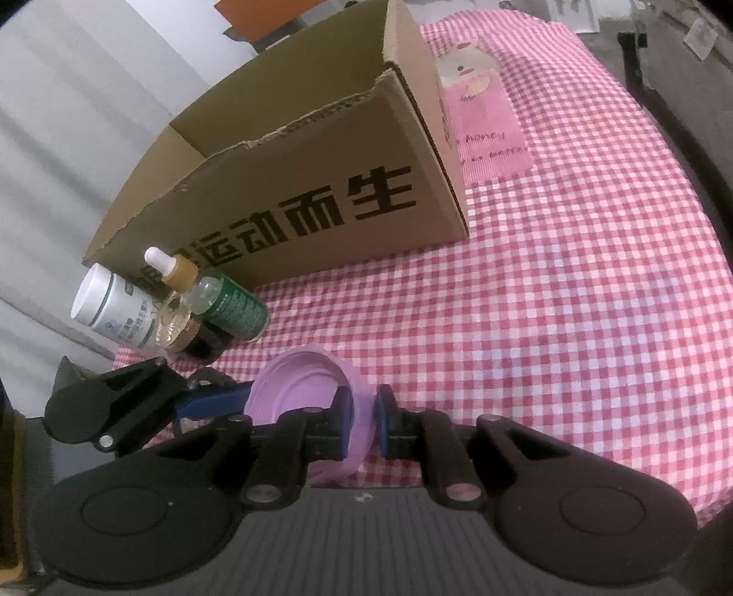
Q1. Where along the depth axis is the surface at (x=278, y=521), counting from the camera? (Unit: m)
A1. about 0.05 metres

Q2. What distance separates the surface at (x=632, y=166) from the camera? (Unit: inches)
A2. about 6 inches

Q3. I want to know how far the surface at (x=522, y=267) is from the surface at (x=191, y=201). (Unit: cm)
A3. about 18 centimetres

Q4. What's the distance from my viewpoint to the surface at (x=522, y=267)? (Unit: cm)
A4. about 16 centimetres

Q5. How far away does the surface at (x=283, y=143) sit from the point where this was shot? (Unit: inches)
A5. about 5 inches

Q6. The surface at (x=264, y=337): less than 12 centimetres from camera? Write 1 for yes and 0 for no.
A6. 0

